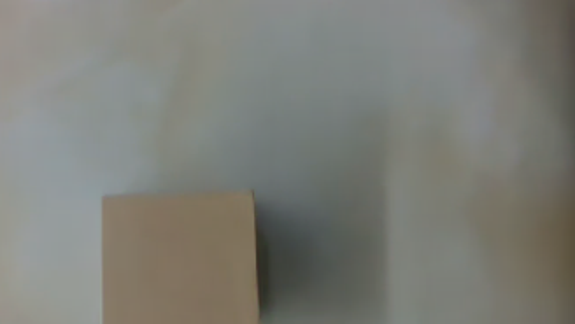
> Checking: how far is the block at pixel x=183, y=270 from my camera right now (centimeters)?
Roughly 29.6 cm.
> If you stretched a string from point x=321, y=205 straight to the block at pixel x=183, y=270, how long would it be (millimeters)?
Roughly 93 mm.
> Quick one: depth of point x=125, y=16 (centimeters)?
Roughly 36.1 cm.
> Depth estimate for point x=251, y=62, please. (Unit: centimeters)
Roughly 36.9 cm.
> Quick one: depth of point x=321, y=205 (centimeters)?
Roughly 36.8 cm.
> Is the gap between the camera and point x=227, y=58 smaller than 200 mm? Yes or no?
No.
